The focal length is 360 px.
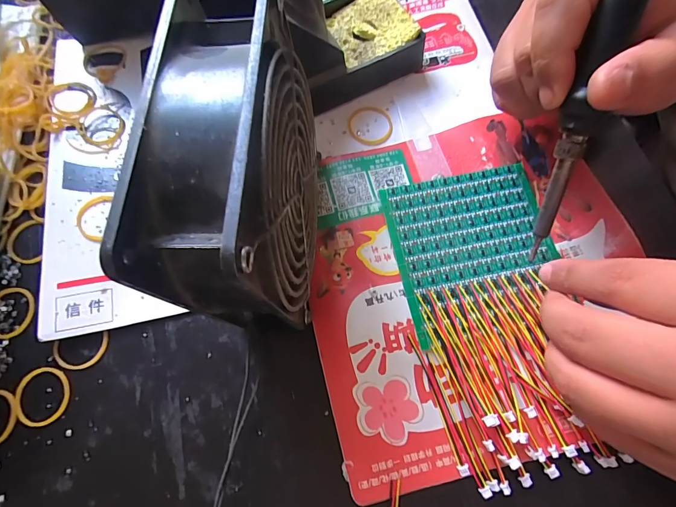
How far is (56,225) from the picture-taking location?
0.226 meters

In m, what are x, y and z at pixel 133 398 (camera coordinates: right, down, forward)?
(-0.113, 0.080, 0.198)

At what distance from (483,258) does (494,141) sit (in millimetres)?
81

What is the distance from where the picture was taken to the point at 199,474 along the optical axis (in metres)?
0.186

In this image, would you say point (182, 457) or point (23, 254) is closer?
point (182, 457)

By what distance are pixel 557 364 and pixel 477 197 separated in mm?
110

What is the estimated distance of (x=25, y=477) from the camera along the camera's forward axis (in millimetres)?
187

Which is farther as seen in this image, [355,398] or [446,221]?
[446,221]

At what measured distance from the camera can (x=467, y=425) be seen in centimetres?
18.8

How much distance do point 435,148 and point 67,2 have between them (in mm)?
279

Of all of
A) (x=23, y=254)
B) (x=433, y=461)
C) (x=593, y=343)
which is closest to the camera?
(x=593, y=343)

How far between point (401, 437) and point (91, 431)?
0.166 m

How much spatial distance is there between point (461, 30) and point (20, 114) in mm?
327

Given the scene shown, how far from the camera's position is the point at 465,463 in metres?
0.182

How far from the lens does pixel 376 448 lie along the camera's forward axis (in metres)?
0.186

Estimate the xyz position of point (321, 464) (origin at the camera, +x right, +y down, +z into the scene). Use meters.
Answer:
(-0.009, 0.111, 0.187)

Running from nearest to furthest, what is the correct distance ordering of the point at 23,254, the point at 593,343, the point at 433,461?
the point at 593,343
the point at 433,461
the point at 23,254

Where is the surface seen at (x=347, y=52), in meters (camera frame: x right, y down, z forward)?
(0.007, -0.142, 0.253)

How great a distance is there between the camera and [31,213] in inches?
9.25

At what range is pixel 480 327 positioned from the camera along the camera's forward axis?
0.652ft

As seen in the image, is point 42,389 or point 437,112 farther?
point 437,112

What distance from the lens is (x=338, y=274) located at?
0.215 meters

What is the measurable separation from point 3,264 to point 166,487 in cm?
17.2
